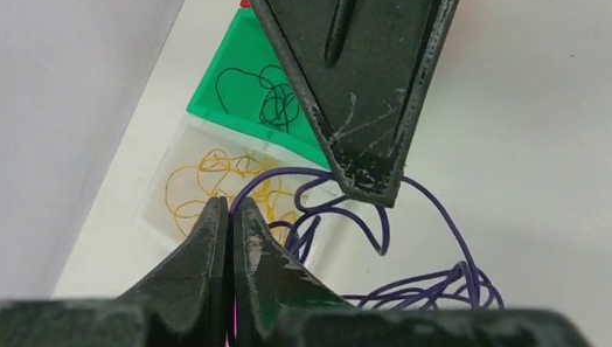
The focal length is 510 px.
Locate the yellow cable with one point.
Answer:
(210, 184)

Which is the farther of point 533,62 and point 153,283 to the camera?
point 533,62

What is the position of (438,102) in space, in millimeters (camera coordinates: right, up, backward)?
(106, 59, -426)

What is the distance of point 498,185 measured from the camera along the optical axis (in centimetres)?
37.6

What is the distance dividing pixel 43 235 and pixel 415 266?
509 mm

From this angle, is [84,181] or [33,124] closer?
[33,124]

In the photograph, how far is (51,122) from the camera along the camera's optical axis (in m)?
0.636

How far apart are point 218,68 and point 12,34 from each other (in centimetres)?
30.3

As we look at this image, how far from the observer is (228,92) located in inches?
19.58

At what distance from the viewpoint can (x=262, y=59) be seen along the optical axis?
515mm

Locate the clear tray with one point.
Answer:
(183,143)

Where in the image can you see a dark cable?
(275, 102)

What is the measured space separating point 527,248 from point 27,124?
57.8cm

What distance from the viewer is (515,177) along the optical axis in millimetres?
371

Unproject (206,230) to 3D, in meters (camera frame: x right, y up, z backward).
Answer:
(-0.023, -0.013, -0.112)

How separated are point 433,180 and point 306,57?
0.988 ft

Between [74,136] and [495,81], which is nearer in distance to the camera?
[495,81]

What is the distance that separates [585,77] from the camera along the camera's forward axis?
1.209ft

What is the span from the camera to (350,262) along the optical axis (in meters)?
0.419

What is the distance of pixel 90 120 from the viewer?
677mm

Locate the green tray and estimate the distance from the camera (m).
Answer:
(216, 98), 0.491 m
